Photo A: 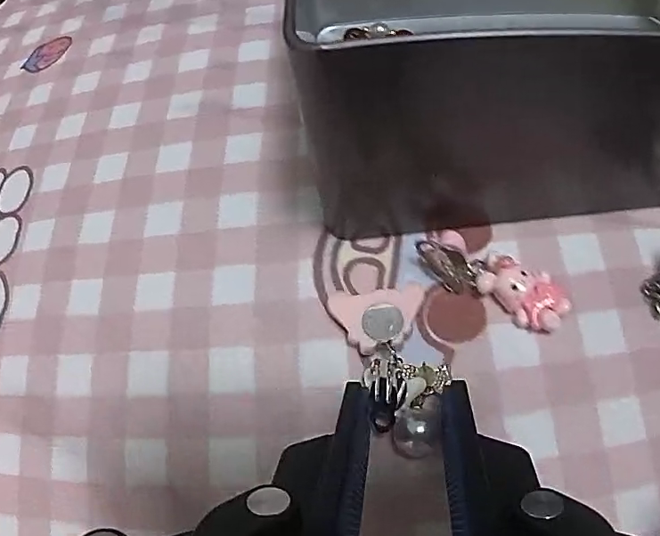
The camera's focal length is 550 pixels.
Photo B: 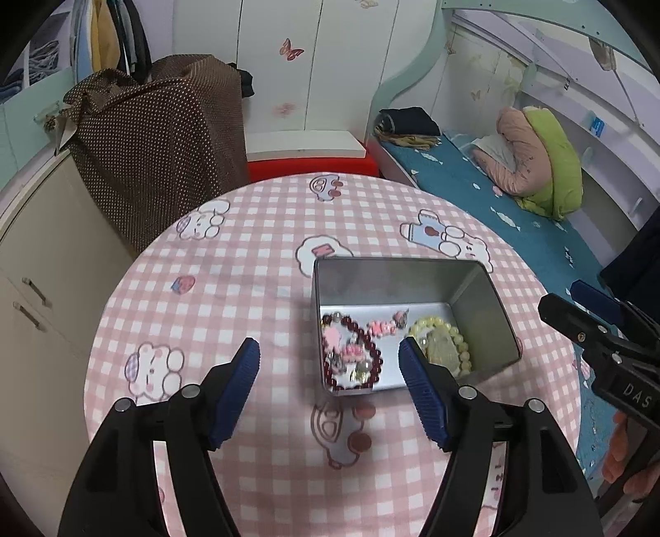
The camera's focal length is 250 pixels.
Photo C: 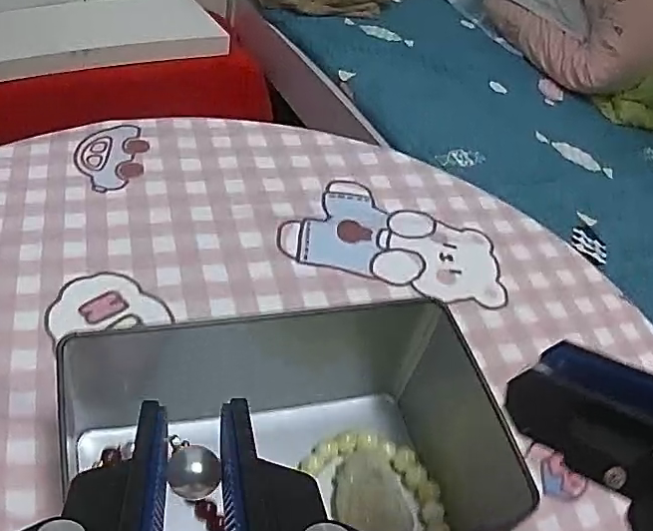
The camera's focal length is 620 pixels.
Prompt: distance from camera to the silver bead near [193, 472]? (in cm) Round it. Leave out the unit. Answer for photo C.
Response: 12

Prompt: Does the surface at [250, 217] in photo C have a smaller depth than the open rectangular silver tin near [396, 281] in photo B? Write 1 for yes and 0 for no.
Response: 0

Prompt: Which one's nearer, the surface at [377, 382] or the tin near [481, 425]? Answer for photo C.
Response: tin near [481, 425]

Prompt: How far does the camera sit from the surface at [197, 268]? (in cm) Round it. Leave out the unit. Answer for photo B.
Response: 24

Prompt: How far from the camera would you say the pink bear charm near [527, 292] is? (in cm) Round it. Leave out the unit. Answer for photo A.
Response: 13

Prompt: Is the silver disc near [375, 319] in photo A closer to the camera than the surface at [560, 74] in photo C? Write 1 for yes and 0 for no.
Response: 1

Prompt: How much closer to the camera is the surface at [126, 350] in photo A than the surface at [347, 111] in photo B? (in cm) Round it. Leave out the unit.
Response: 113

